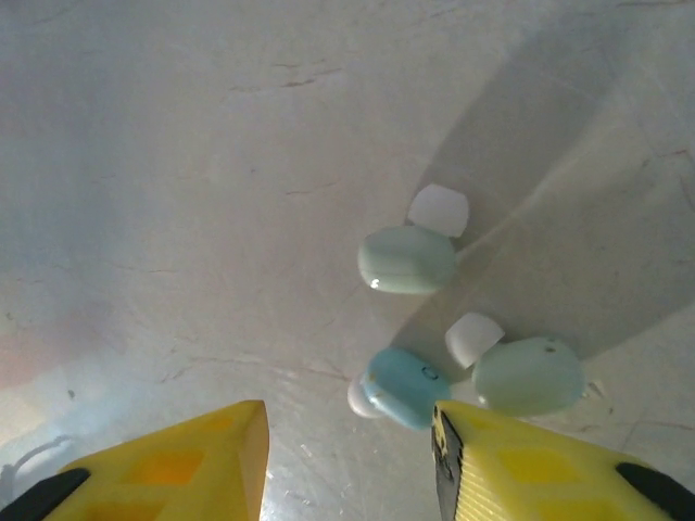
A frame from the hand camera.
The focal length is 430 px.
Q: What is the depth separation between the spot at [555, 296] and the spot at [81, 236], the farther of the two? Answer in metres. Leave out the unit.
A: 0.087
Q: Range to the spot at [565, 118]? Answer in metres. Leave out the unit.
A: 0.080
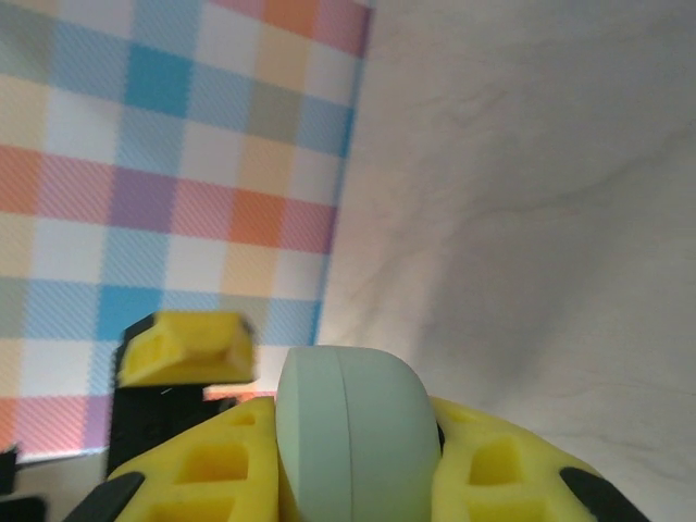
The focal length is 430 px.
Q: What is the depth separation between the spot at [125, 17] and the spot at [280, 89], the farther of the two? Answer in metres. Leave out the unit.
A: 0.106
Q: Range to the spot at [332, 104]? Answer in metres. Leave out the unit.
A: 0.737
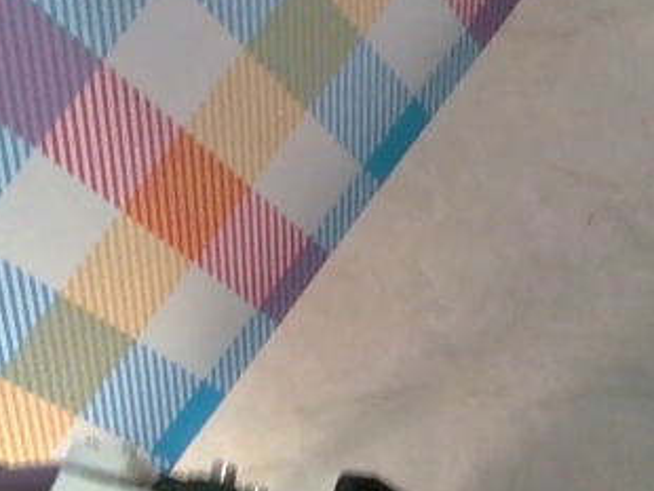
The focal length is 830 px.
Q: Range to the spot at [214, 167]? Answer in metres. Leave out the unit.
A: 0.744
